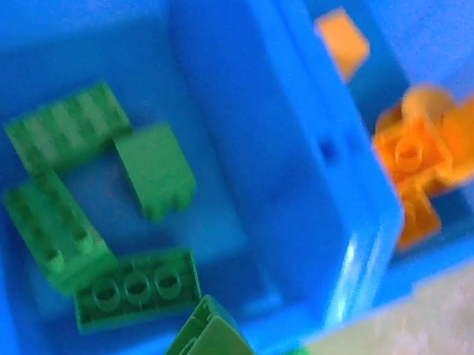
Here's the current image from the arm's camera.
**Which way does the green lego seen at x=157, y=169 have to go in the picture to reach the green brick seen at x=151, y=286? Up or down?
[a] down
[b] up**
[a] down

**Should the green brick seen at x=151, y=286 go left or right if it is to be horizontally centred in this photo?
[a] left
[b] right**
[b] right

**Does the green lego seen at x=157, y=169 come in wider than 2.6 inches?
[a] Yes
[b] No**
[b] No

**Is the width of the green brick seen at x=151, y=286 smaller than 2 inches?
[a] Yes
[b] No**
[a] Yes

